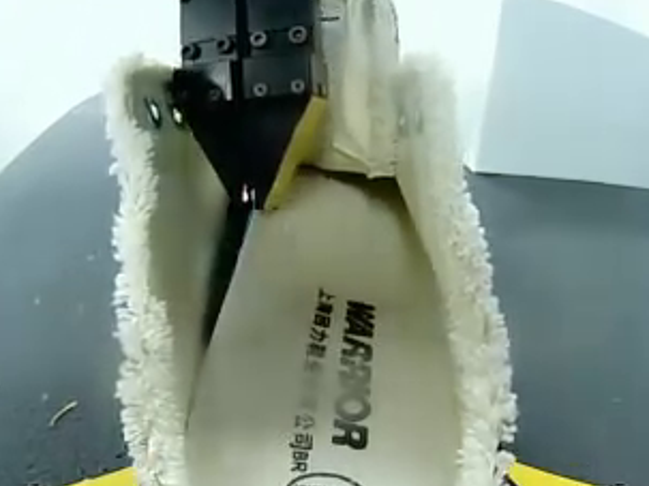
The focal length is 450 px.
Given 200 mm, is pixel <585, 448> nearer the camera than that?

yes

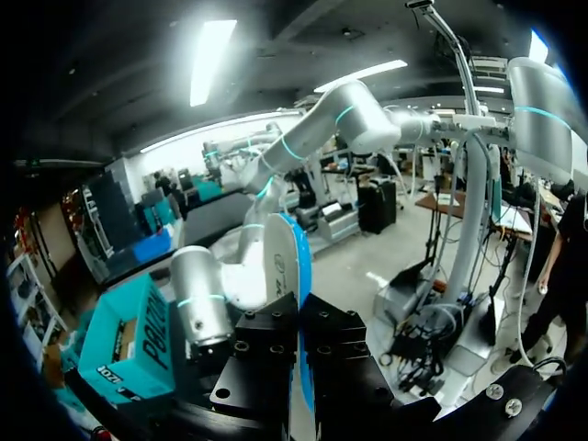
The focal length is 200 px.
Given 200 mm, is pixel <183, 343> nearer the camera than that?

no

